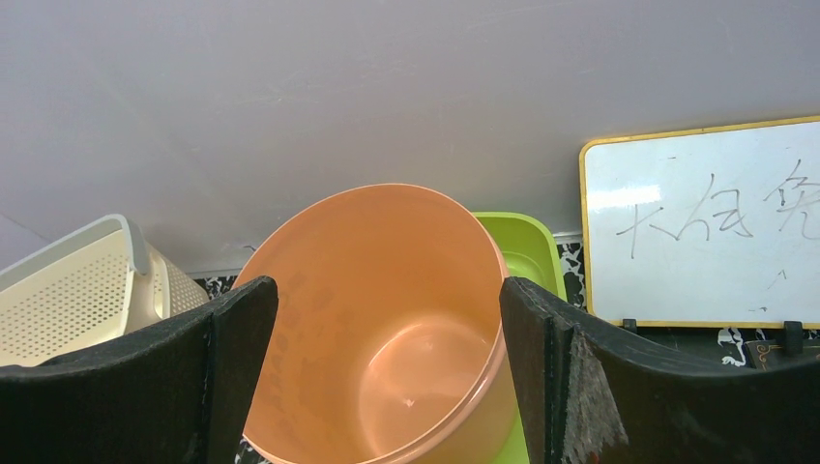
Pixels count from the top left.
What about the plain orange bucket located at <385, 391>, within 80 cm of the jaw tips? (yes/no)
Yes.
Along the direction of approach, how far does the whiteboard located at <701, 197> lie ahead of the tips? [cm] Use a full sentence.
Depth-wise, along the approach, the whiteboard located at <701, 197> lies in front of the fingers by 23 cm.
Does the whiteboard located at <701, 197> sit on the left-hand side of the gripper in this picture? (yes/no)
No.
